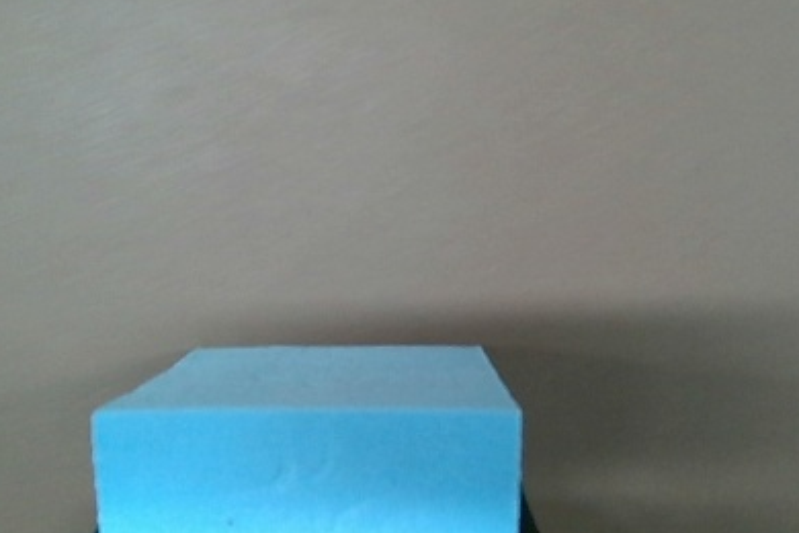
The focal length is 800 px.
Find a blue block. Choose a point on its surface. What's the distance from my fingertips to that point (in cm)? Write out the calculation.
Where the fingertips would meet: at (336, 497), depth ≈ 16.4 cm
Blue block: at (308, 507), depth ≈ 11.2 cm
Ahead = object depth - fingertip depth = 11.2 - 16.4 = -5.2 cm
Right of the fingertips ≈ -0.1 cm
Down from the fingertips ≈ -1.7 cm
Total distance = √(ahead² + right² + down²) = √((-5.2)² + (-0.1)² + (-1.7)²) = 5.5 cm
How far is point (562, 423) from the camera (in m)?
0.174
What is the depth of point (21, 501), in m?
0.177
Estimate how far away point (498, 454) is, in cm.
11.1
